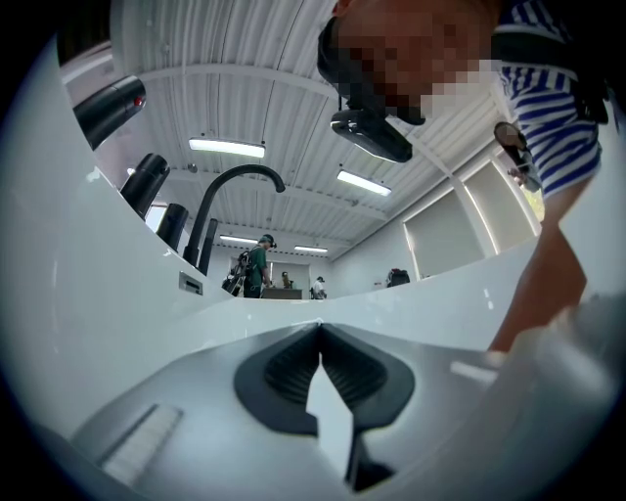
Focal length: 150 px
true distance the surface at [295, 157] to the surface at [451, 224]: 11.2 ft
the surface at [387, 219] camera range: 11.8 ft
3D dist the surface at [280, 120] to the surface at [387, 219]: 10.7 ft
more remote of the surface at [451, 224] and the surface at [323, 222]: the surface at [323, 222]
distance between the surface at [224, 193] and the surface at [323, 222]: 8.5 ft
the surface at [337, 283] observed depth: 17.7 ft
depth of the surface at [295, 157]: 7.5 ft
the surface at [224, 193] depth (from camera): 9.2 ft
